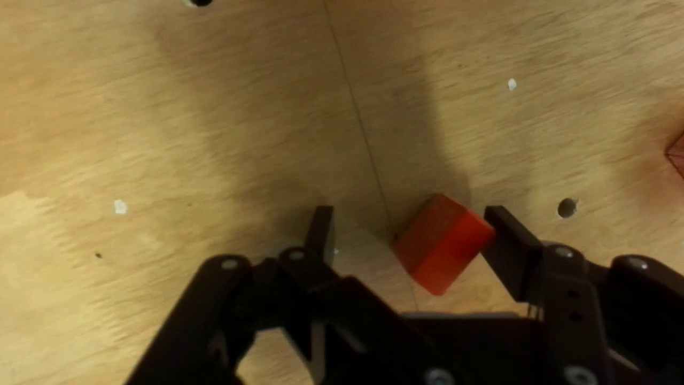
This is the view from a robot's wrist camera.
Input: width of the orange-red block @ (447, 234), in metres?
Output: Looks like 0.032 m.
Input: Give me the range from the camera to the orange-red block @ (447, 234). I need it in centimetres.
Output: Depth: 14.1 cm.
